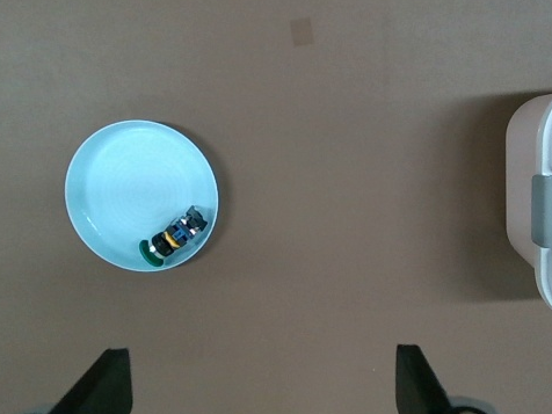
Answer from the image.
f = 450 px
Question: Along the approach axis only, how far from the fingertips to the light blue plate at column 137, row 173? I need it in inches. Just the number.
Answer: 15.2

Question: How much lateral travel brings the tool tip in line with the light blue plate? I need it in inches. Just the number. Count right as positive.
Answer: -7.2

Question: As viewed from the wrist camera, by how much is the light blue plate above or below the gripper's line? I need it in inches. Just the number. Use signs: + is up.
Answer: 1.7

